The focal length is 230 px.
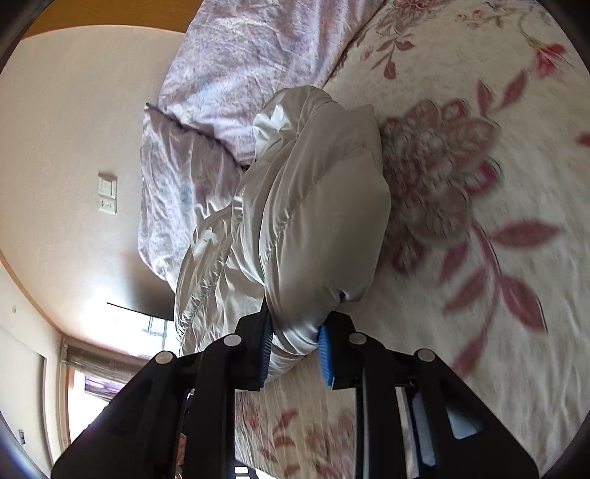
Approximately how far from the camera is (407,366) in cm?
6.6

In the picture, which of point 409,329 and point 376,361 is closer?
point 376,361

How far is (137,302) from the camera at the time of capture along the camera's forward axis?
3.316ft

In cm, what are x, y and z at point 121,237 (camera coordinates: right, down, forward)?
(-75.0, -0.8, 78.3)

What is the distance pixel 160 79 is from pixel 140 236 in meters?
0.55

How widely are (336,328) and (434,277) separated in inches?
2.60

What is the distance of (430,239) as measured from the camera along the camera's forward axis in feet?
0.38

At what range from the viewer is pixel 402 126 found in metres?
0.15

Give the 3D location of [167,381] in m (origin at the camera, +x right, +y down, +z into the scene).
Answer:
(-0.041, 0.046, 0.055)

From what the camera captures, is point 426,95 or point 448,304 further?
point 426,95

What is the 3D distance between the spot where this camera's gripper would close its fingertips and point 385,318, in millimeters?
59

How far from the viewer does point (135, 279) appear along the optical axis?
100.1 cm

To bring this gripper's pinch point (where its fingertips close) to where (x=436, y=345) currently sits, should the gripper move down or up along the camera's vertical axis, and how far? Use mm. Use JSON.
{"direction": "down", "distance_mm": 20}

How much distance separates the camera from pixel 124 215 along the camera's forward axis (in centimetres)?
70.6

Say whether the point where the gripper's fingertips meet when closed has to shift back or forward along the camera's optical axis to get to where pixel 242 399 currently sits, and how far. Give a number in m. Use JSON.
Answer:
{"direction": "forward", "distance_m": 0.142}

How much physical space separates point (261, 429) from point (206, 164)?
500 millimetres

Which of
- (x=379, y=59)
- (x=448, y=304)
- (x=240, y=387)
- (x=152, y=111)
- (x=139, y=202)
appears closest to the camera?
(x=240, y=387)

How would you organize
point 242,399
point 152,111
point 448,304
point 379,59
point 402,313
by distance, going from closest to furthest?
1. point 448,304
2. point 402,313
3. point 379,59
4. point 242,399
5. point 152,111

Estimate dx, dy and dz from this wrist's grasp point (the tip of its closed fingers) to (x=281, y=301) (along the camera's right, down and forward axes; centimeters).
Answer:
(-0.7, -0.8, -2.9)

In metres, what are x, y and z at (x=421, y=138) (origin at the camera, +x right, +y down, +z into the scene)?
(0.091, -0.072, 0.133)

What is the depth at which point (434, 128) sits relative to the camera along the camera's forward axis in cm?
12.3

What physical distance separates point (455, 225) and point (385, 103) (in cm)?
14.0

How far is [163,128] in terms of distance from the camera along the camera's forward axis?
0.43 m

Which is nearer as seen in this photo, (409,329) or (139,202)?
(409,329)

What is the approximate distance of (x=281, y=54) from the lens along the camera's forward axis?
0.28 m

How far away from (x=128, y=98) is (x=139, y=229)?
0.46 metres

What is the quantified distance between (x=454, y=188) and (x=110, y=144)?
32.33 inches
